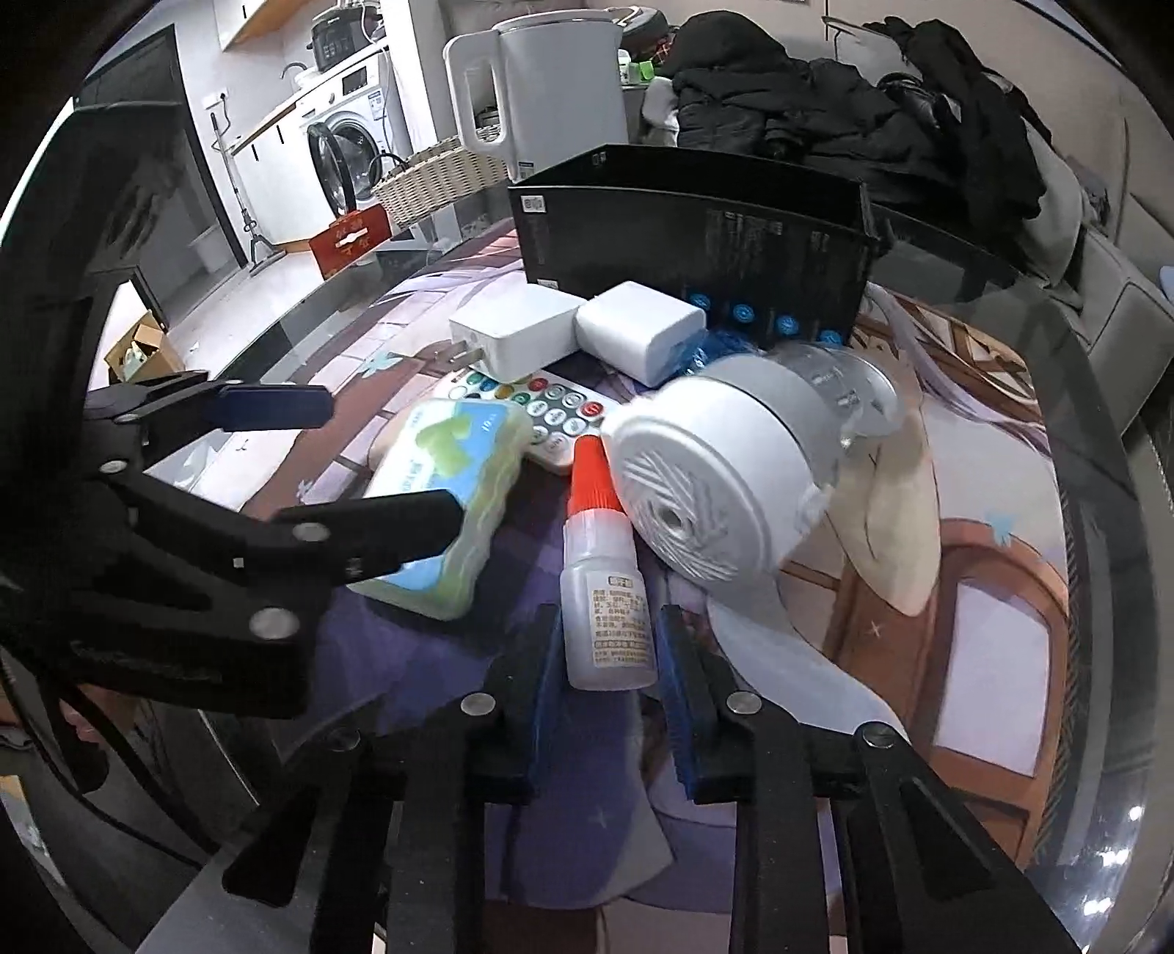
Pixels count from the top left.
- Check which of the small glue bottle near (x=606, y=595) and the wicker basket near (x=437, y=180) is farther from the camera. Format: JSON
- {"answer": "wicker basket"}
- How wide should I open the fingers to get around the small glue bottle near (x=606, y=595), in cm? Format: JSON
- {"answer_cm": 2.0}
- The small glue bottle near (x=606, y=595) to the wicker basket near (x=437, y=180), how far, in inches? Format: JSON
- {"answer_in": 45.5}
